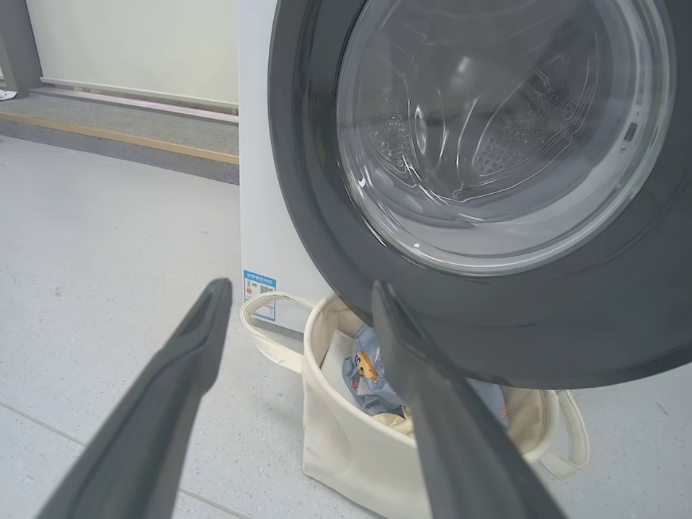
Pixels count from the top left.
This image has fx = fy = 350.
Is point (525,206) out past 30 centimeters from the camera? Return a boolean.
True

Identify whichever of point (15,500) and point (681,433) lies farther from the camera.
Point (681,433).

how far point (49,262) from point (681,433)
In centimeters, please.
About 146.1 centimeters.

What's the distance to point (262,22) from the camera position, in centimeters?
About 42.9 centimeters.

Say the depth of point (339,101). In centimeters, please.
About 45.5 centimeters.

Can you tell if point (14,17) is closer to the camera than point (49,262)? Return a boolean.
False

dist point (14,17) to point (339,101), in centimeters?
About 211.2 centimeters.

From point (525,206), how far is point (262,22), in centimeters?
About 41.4 centimeters.

